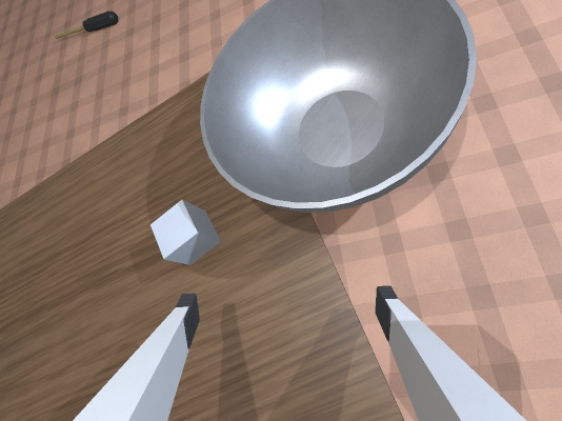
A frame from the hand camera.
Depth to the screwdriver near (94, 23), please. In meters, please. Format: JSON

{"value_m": 0.386}

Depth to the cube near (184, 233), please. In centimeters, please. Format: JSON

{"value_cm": 21.9}

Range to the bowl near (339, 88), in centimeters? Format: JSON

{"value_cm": 23.5}

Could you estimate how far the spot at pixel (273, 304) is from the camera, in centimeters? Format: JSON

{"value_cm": 21.3}

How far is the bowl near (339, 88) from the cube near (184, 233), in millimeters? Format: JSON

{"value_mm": 149}

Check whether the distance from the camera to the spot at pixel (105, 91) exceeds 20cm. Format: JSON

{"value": true}

